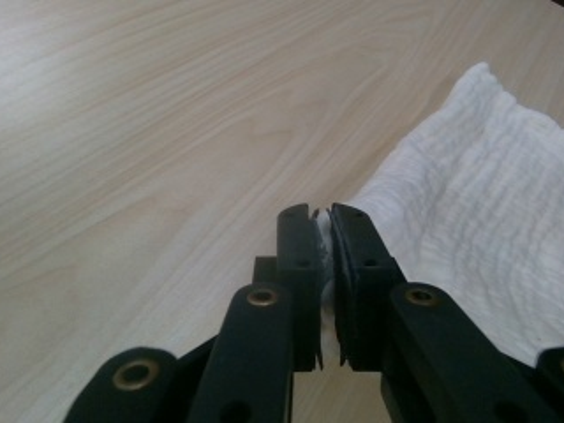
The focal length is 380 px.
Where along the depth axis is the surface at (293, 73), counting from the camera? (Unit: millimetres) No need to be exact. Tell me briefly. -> About 260 mm from the camera.
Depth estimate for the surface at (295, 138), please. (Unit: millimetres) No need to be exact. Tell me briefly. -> Around 226 mm.
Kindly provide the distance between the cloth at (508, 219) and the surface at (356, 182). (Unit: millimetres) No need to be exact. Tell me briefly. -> Around 88 mm.
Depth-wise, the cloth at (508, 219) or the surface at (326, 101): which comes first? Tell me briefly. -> Looks like the cloth at (508, 219).
